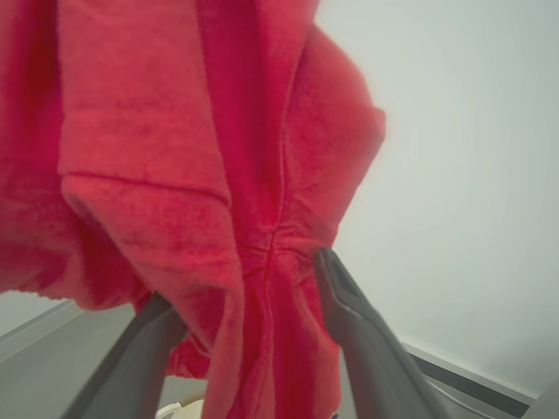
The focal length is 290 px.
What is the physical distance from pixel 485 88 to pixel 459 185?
15.0cm

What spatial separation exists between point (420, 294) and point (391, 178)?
25.4 cm

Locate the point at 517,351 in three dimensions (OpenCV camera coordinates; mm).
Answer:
(451, 268, 548)

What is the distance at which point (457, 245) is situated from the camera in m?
0.54

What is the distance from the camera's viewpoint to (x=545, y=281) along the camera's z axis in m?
0.49

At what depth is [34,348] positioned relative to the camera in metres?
0.65

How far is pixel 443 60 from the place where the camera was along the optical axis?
46.8cm

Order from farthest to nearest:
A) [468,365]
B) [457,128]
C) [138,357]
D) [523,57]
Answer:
[468,365] > [457,128] > [523,57] > [138,357]

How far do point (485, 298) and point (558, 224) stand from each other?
0.567 feet

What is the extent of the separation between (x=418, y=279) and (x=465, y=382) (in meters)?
0.26

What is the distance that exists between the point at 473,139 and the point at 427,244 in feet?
0.65

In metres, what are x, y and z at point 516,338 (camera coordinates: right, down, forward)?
(0.441, 0.241, 0.542)

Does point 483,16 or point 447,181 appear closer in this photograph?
point 483,16

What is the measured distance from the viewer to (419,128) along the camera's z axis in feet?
1.69

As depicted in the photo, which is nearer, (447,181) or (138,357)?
(138,357)

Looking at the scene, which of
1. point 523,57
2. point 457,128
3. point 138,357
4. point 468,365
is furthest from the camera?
point 468,365

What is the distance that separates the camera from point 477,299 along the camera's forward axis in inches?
21.90

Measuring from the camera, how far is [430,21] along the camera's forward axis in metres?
0.46

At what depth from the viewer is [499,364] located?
1.886ft

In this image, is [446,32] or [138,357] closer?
[138,357]

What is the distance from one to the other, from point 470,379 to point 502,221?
36.2 cm

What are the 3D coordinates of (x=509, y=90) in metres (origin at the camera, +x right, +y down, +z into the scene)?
(0.326, -0.169, 0.441)

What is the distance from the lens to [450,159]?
1.661 ft
